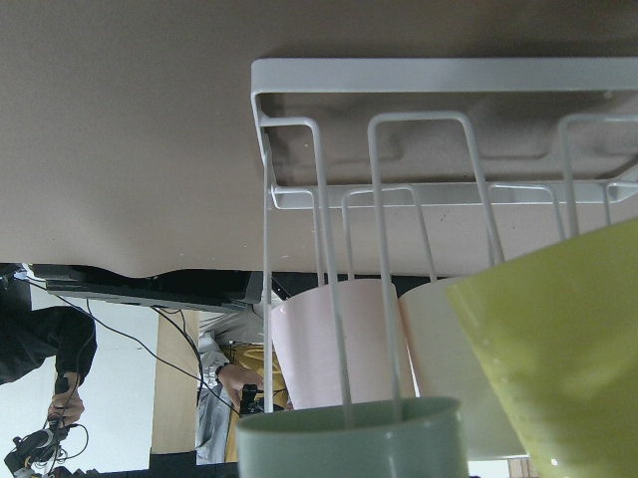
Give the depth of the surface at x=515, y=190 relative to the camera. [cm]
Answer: Approx. 30.4 cm
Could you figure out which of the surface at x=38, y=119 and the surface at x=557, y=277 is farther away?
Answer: The surface at x=38, y=119
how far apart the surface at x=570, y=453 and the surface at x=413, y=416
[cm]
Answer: Approx. 5.0 cm
